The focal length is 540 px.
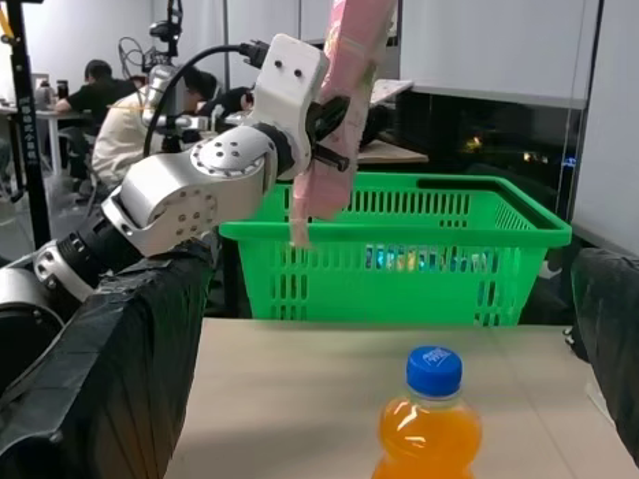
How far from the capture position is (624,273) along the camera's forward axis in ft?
0.275

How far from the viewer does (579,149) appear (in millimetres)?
1086

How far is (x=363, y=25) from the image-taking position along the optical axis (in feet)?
1.500

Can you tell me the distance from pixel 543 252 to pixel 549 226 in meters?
0.037

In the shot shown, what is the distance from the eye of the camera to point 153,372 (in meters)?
0.075

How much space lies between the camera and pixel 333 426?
1.503ft

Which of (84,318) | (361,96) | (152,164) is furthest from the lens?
(361,96)

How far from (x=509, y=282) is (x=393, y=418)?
36.1 centimetres

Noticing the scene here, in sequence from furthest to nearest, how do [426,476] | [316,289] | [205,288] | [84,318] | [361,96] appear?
[316,289]
[361,96]
[426,476]
[205,288]
[84,318]

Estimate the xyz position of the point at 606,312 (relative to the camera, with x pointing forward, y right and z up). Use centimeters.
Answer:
(8.7, 4.7, -1.2)

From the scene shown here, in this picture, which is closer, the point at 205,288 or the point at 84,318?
the point at 84,318

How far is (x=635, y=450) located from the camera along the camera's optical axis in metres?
0.078

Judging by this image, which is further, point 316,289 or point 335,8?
point 316,289

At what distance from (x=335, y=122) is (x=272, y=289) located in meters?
0.249

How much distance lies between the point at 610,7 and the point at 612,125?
232mm

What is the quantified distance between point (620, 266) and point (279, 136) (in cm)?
36.0

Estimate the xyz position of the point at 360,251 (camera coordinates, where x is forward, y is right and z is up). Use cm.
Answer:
(61.5, 4.7, -1.3)

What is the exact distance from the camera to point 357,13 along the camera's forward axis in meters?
0.452

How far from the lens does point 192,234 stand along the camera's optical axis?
0.382 m

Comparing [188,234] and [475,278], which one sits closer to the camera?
[188,234]

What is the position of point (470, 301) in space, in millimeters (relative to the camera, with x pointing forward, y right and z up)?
(619, 174, -72)

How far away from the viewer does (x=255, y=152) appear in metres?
0.404

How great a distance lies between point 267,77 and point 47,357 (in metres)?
0.388
